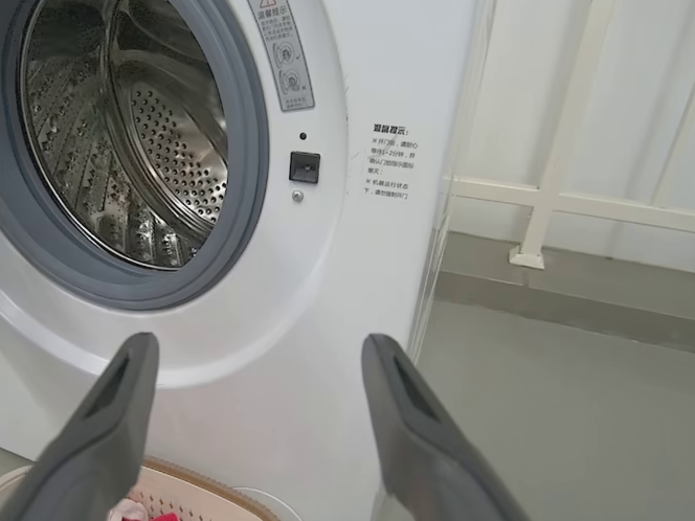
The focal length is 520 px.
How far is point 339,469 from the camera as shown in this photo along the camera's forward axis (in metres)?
0.452

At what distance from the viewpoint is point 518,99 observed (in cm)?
112.5

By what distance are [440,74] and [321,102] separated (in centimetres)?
7.9

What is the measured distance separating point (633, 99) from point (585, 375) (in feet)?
1.773

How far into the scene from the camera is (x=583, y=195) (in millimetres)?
1125

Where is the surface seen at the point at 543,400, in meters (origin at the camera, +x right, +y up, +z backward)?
(0.309, -0.227, -0.905)

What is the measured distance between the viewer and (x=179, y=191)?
30.53 inches

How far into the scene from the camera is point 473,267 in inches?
45.48

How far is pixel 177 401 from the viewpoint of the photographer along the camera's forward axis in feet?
1.546

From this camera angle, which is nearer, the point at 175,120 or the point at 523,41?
the point at 175,120

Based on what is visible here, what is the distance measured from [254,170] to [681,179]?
1058 millimetres

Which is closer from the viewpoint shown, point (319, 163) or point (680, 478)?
point (319, 163)

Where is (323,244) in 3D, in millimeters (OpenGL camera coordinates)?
(-20, 12, -389)

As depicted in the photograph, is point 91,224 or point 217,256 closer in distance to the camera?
point 217,256

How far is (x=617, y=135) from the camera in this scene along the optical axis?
3.726 feet

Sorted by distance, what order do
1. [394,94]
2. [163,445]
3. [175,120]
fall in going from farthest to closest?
[175,120]
[163,445]
[394,94]

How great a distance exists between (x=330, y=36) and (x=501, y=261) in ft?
3.087

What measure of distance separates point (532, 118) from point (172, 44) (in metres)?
0.760

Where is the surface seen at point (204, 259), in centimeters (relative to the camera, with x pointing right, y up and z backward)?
(-12.1, 0.0, -41.8)

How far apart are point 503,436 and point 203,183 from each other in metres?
0.588

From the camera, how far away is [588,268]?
124.6 centimetres

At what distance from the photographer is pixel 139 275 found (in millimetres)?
501

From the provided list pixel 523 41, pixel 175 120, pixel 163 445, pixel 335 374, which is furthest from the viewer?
pixel 523 41
